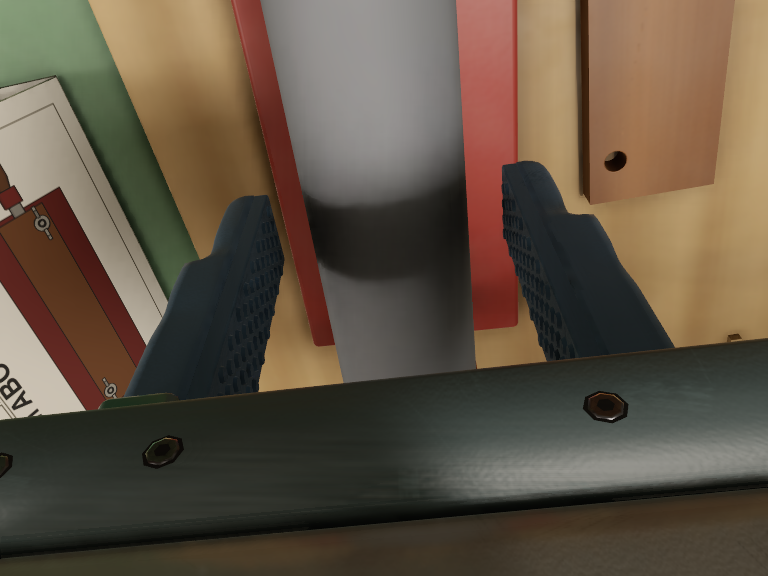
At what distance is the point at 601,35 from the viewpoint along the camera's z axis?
25.4 cm

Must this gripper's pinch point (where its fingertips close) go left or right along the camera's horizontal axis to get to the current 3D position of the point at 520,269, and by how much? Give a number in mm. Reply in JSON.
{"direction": "right", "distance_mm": 29}

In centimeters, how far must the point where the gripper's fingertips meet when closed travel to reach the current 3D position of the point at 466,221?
2.0

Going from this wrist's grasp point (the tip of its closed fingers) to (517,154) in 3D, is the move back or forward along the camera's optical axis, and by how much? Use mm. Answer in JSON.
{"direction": "forward", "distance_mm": 119}

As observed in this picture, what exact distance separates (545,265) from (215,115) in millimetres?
209

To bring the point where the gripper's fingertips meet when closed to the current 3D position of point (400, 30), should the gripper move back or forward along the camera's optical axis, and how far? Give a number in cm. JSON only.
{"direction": "back", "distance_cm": 3.8}

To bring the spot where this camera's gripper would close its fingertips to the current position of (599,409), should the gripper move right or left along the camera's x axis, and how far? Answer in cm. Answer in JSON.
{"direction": "right", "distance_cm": 2.2}

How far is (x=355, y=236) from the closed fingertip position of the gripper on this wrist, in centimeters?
1.6

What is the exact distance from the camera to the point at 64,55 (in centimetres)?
27.9

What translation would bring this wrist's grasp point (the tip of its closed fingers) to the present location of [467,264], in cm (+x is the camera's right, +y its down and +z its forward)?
(2.1, 1.3, 0.7)

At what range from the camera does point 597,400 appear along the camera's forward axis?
7.1 cm

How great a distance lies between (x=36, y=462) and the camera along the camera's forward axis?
75mm

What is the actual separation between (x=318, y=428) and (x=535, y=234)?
0.07 meters

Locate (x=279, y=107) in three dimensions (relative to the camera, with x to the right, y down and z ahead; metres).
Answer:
(-0.044, -0.076, 0.267)

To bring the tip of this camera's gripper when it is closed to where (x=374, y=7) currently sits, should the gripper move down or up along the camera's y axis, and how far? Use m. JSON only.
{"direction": "up", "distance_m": 0.034}

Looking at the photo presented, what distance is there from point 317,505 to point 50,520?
0.03m

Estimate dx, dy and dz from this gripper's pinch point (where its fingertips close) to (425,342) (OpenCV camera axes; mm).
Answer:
(10, 33, 6)

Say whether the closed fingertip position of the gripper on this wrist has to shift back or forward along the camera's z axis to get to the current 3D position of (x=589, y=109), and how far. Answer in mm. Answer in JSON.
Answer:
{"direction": "forward", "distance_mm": 108}

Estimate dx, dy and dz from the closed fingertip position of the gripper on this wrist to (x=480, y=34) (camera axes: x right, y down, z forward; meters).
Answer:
(0.037, -0.081, 0.088)

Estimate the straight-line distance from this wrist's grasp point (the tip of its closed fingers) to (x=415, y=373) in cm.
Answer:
4.4
